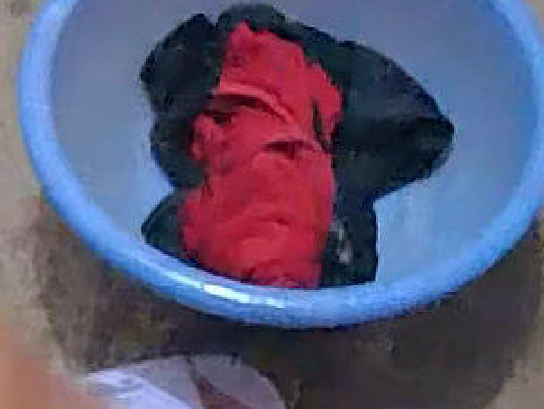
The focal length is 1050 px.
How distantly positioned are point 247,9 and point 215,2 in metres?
0.027

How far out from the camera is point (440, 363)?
75.0cm

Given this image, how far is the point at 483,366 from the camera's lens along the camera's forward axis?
0.743 meters

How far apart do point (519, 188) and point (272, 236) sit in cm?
16.1

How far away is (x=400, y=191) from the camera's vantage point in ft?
2.643

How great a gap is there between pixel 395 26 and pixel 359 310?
290 mm

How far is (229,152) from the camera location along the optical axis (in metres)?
0.730

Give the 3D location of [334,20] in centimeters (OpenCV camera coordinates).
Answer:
(5.0, -14.8, 83.5)

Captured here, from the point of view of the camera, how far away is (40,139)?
664mm

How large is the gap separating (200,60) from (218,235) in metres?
0.196

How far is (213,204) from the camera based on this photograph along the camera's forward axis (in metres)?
0.703

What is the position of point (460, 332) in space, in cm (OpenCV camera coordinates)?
(13.4, 9.1, 74.6)

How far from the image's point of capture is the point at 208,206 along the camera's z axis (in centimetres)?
70.7

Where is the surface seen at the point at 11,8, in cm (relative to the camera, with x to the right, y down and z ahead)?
(-22.3, -16.8, 89.4)

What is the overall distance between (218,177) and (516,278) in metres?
0.218

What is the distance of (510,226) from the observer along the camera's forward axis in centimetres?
64.2

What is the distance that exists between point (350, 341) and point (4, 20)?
0.389 metres

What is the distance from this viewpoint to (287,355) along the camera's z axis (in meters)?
0.762
